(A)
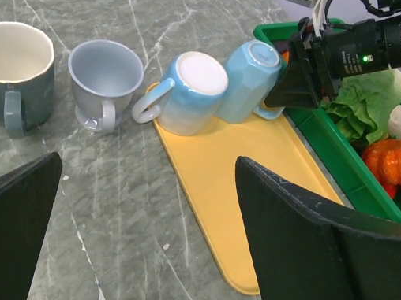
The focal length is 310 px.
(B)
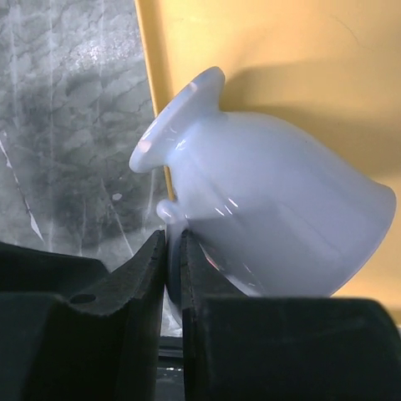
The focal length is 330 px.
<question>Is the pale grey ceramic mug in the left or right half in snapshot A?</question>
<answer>left</answer>
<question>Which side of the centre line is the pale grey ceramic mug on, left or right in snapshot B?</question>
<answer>right</answer>
